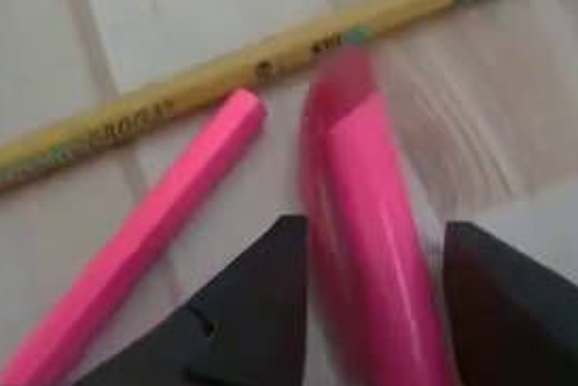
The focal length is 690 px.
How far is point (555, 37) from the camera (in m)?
0.136
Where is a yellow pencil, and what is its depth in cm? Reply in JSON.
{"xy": [100, 136], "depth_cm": 11.7}
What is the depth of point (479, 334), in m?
0.088
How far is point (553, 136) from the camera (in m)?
0.126
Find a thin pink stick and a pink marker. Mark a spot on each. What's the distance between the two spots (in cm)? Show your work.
Thin pink stick: at (130, 253), depth ≈ 10.7 cm
Pink marker: at (371, 272), depth ≈ 10.4 cm
Offset in the image plane ≈ 3.7 cm
Depth offset = 10.7 - 10.4 = 0.3 cm
Distance = √(offset in the image plane² + depth offset²) = √(3.7² + 0.3²) = 3.7 cm
